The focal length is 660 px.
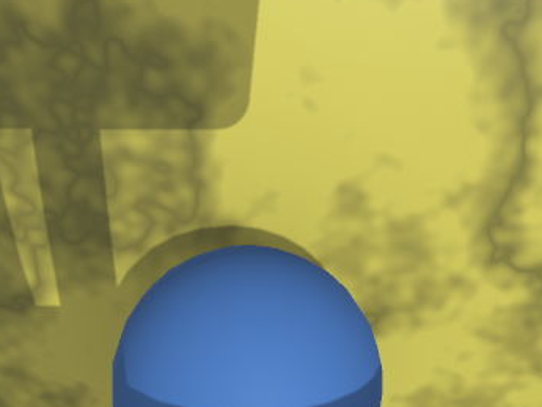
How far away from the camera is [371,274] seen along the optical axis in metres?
0.189

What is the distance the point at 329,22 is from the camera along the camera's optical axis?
0.518ft

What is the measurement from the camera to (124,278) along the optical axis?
0.625 ft

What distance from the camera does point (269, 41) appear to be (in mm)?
160

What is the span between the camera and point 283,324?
13.7 cm

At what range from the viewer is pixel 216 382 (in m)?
0.131

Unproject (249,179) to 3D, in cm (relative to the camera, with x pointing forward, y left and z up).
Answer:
(17.6, 0.6, 0.6)

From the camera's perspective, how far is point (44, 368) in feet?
0.675

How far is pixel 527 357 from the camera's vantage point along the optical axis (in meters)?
0.202

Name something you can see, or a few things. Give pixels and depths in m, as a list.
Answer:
- ball (247, 371): 0.132 m
